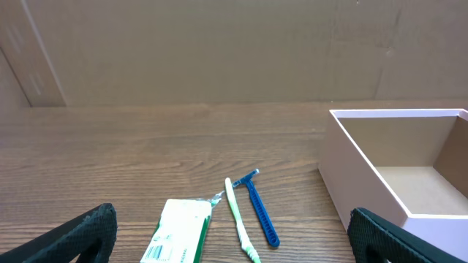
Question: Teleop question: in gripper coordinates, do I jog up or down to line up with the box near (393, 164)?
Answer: In the gripper's frame, pointing straight at the box near (393, 164) requires the gripper to move down.

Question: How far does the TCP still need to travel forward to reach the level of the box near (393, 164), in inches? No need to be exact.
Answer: The box near (393, 164) is 10 in ahead.

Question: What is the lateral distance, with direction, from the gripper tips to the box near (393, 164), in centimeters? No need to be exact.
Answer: Something like 26 cm to the right.

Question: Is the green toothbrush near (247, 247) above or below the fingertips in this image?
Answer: The green toothbrush near (247, 247) appears below the fingertips in the image.

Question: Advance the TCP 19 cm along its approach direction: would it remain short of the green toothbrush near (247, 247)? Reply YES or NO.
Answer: NO

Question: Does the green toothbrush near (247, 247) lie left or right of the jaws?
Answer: Should be right.

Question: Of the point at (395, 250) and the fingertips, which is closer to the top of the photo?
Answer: The fingertips are nearer the top of the photo than the point at (395, 250).

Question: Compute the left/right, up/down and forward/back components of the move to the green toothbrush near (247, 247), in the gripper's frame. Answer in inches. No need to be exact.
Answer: It's 1 in to the right, 6 in down and 4 in forward.

